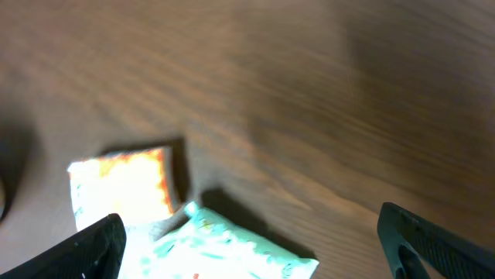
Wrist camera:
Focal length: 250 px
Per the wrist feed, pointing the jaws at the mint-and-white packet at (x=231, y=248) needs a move down.
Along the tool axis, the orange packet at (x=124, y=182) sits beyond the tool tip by 80 mm.
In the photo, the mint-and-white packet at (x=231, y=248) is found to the left of the gripper.
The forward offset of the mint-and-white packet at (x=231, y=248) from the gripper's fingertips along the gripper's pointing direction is 63 mm.
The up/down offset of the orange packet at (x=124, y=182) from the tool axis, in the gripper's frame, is 33 mm down.
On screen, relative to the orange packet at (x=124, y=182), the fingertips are lower.
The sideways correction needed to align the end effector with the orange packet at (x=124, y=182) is 88 mm to the left.
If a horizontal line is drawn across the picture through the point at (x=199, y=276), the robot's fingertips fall above it.
